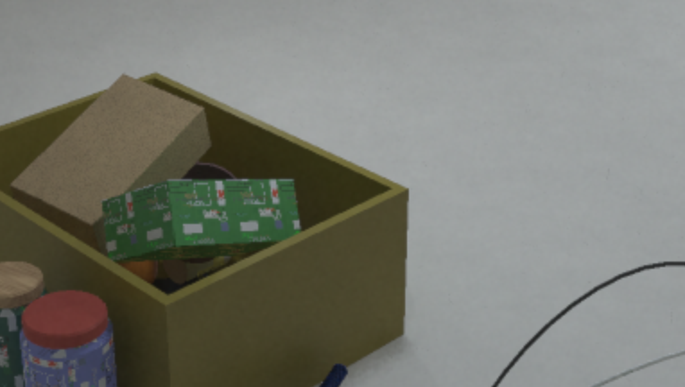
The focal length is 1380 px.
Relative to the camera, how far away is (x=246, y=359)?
4.152 ft

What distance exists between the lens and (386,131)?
185.6cm

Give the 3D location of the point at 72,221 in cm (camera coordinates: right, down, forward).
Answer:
(-26.0, 2.7, 133.4)

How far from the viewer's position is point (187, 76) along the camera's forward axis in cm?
201.7

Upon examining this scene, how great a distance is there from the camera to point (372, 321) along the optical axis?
1385mm

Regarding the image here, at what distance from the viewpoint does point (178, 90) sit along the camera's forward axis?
1.561 meters

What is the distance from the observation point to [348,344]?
137.0 centimetres

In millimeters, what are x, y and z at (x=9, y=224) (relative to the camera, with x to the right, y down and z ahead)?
(-319, 30, 1327)

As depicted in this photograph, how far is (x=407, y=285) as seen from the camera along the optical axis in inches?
59.67

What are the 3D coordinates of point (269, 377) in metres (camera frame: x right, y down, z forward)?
(-0.068, 0.171, 1.299)

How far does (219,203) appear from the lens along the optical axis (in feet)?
4.201

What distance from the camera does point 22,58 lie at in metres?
2.073
